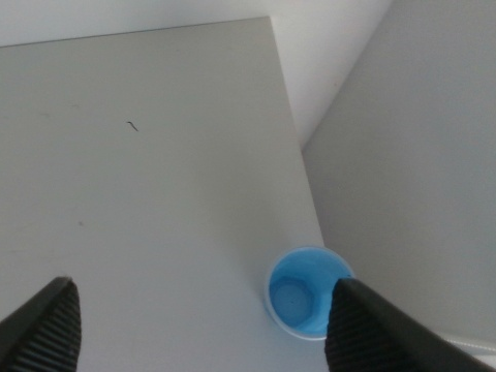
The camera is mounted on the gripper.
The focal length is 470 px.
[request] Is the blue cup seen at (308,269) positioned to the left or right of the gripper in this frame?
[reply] right
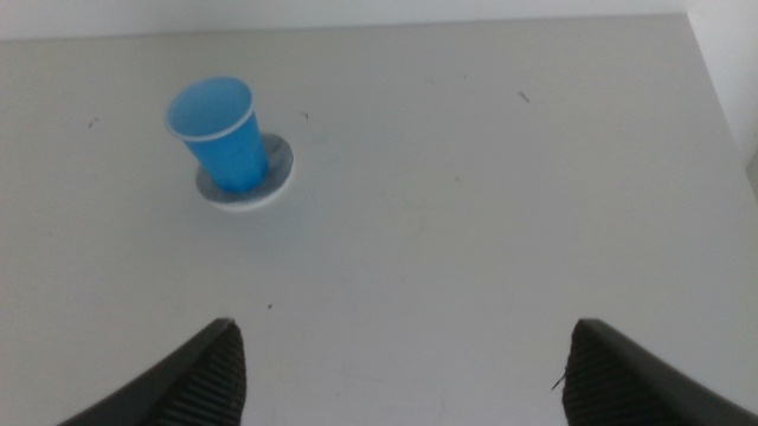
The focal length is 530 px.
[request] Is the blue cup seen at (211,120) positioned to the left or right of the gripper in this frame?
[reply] left
